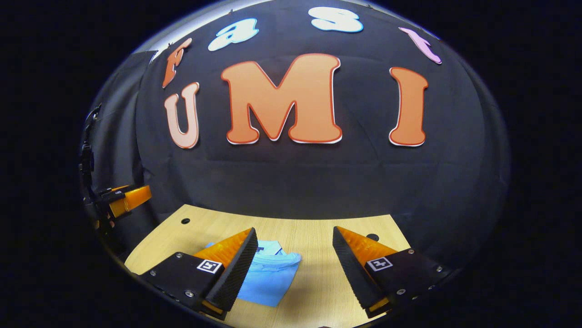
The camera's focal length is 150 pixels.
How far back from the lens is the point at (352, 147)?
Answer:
I'd say 404 mm.
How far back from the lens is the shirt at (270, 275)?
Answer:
I'd say 310 mm.
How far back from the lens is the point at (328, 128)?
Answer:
I'd say 384 mm.
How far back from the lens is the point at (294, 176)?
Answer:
I'd say 482 mm.
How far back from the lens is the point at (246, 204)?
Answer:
I'd say 585 mm.
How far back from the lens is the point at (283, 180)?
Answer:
I'd say 495 mm.
